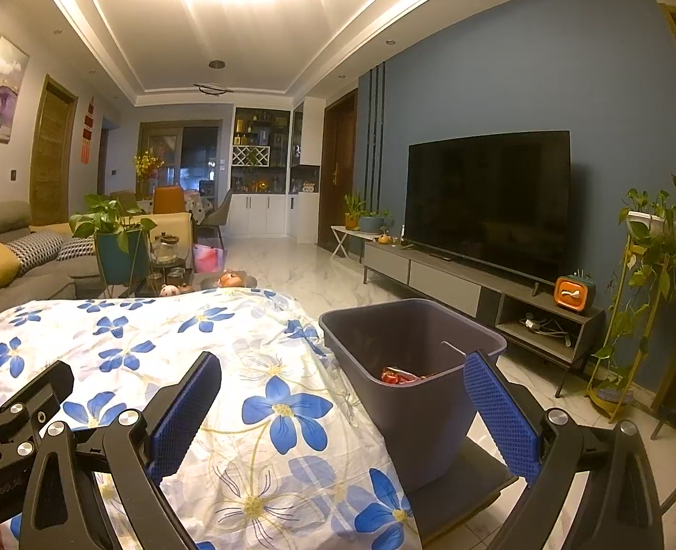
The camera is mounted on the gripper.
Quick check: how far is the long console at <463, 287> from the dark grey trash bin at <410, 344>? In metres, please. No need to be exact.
1.2
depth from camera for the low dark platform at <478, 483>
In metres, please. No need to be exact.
0.4
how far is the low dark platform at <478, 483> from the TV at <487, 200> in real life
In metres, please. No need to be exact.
1.7
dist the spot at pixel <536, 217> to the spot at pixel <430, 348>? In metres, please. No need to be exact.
1.3
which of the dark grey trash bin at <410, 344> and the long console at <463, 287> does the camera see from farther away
long console
